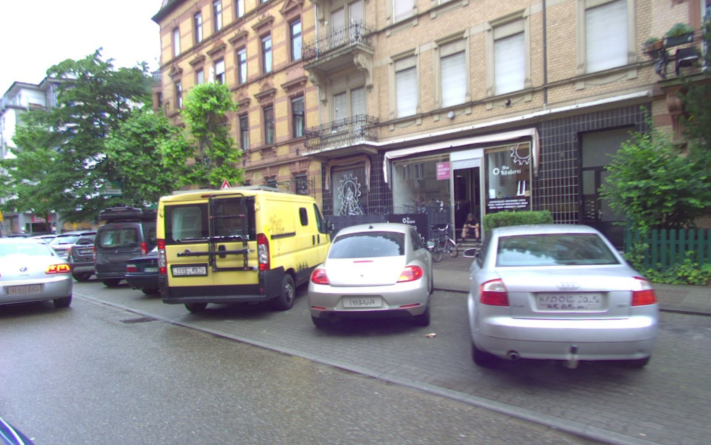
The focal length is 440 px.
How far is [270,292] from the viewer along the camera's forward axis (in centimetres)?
731

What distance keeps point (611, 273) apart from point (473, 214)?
43.0 feet

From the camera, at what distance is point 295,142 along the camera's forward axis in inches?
851

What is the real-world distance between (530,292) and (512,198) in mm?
13099

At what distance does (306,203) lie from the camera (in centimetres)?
967

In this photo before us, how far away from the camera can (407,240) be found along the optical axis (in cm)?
657

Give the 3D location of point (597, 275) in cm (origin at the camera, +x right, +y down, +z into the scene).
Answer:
(204, 43, 361)

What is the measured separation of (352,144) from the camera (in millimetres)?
17347

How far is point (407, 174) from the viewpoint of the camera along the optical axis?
18.2 metres

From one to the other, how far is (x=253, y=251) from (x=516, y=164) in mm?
12120

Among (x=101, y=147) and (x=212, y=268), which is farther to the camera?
(x=101, y=147)

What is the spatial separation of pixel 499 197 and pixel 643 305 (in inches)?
444

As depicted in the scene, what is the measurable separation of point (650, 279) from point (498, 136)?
11.3 m

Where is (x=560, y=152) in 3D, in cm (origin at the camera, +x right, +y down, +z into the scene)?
(609, -202, 1283)

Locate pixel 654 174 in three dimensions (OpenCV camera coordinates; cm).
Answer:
(602, -94, 862)

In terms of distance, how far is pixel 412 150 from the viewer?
16.5 m

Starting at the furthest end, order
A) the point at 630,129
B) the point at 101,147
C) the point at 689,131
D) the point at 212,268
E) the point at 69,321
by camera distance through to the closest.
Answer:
1. the point at 101,147
2. the point at 630,129
3. the point at 689,131
4. the point at 69,321
5. the point at 212,268

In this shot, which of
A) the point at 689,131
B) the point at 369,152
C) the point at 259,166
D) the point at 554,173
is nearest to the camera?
the point at 689,131

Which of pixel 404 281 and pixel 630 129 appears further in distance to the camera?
pixel 630 129

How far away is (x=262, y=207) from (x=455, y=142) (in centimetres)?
976

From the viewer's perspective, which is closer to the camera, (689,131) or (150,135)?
(689,131)

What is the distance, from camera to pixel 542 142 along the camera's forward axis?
13.1 metres

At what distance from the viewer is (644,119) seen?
37.4 ft
